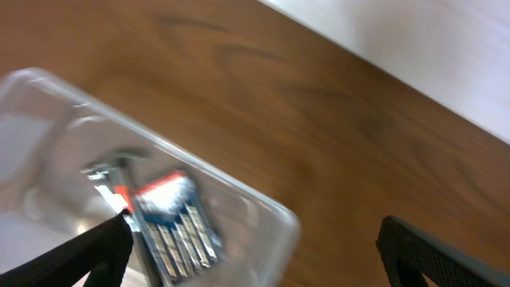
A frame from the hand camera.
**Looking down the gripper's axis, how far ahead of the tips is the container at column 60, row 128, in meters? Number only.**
0.246

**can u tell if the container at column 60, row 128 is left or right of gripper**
left

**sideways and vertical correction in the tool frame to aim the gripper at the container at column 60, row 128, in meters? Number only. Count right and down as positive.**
(-0.259, 0.055)

